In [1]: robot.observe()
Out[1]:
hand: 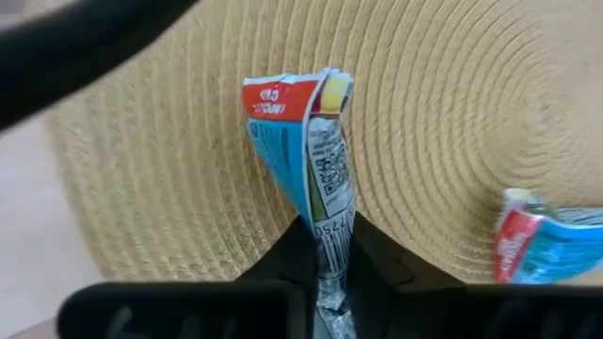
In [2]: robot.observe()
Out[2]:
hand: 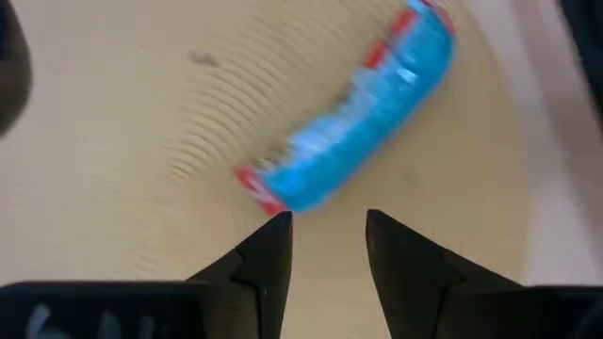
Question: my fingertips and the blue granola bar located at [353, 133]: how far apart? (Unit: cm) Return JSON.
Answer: {"estimate_cm": 4.9}

